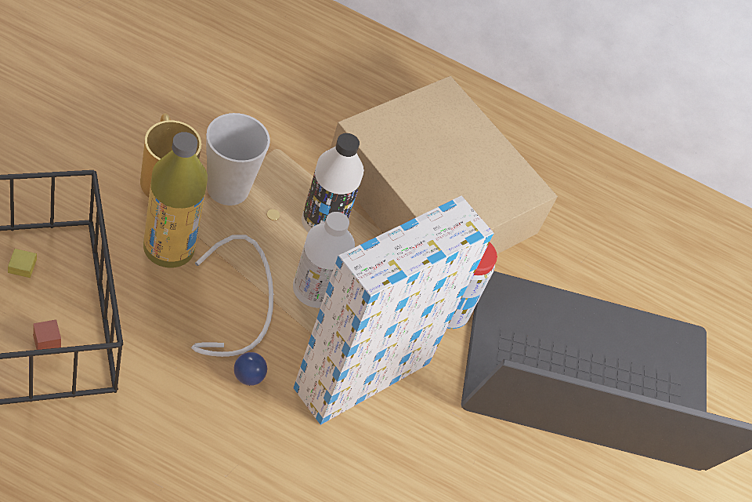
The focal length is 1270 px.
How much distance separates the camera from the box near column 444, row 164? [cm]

180

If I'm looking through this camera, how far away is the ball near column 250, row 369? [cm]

160

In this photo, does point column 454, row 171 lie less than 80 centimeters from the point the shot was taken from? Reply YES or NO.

NO

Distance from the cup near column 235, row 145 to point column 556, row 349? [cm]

53

